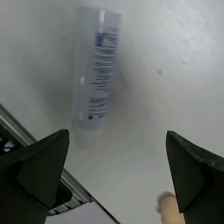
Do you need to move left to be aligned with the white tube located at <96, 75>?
yes
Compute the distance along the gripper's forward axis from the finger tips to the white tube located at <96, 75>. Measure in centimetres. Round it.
9
